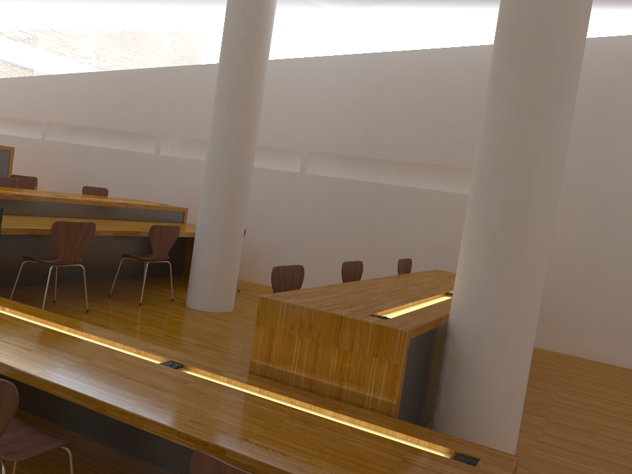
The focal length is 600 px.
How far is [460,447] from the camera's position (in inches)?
91.7

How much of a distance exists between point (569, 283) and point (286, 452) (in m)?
4.37

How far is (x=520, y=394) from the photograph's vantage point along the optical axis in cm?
288

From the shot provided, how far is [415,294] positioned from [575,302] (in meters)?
2.64

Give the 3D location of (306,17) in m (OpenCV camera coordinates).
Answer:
(-0.11, -2.60, 7.06)

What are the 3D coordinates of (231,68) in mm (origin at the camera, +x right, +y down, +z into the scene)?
(-722, -1437, 5096)

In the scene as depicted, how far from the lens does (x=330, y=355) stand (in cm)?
272

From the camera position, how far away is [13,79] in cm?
920

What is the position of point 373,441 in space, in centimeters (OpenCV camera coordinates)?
(22, 78, 227)

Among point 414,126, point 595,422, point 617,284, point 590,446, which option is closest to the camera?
point 590,446

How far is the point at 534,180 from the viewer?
276cm

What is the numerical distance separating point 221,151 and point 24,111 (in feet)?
17.9

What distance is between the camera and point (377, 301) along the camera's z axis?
3.21 metres

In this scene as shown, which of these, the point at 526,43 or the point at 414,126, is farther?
the point at 414,126

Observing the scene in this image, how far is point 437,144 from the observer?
20.4ft

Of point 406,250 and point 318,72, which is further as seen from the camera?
point 318,72

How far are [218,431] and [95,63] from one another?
7708mm

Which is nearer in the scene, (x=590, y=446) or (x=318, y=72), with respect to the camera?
(x=590, y=446)

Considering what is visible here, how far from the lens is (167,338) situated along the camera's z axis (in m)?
4.17

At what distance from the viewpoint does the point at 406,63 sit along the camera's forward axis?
6.37 metres

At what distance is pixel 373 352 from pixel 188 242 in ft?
15.6

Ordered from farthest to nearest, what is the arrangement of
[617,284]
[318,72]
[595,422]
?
[318,72] → [617,284] → [595,422]

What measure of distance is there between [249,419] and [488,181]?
1.55 metres
